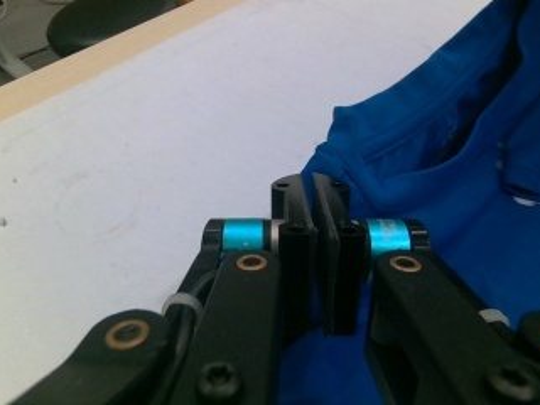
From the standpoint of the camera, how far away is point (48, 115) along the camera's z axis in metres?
0.268

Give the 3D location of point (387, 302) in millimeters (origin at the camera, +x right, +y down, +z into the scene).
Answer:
(22, 19, 68)

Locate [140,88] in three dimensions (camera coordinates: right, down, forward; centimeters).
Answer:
(-9.9, -8.8, 28.3)

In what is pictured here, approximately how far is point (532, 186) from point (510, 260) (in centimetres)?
5.0

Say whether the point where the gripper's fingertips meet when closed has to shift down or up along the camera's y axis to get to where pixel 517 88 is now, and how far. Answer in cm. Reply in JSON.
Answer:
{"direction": "up", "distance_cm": 5.7}

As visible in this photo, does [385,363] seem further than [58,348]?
No

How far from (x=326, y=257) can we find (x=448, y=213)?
0.127 meters

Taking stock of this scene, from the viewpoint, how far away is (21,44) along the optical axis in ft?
5.121

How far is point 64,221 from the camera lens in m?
0.210

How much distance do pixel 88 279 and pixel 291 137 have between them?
14.6 centimetres

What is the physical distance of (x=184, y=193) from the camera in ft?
0.720

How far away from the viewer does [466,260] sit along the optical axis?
0.183m

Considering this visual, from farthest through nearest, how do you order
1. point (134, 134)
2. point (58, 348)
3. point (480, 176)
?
point (134, 134), point (480, 176), point (58, 348)

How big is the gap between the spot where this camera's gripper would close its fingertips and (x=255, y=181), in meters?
0.114

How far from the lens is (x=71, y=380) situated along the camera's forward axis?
0.170 feet

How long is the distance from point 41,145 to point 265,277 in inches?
9.56

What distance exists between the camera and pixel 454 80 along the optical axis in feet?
0.541

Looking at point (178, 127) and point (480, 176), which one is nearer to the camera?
point (480, 176)

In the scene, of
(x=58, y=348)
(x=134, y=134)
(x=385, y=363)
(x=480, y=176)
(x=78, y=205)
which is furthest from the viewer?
(x=134, y=134)

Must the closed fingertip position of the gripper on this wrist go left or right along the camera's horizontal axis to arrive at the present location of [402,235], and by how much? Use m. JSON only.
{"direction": "right", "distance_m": 0.019}

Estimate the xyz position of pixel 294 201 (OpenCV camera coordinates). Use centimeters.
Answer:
(0.6, 0.0, 9.4)

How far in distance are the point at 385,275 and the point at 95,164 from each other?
0.713 feet

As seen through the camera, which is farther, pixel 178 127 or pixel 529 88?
pixel 178 127

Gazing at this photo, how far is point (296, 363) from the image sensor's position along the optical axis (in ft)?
0.516

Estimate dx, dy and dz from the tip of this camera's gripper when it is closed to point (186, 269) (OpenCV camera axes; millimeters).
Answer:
(-54, 32, 78)

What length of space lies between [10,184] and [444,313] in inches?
10.10

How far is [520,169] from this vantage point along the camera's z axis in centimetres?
20.4
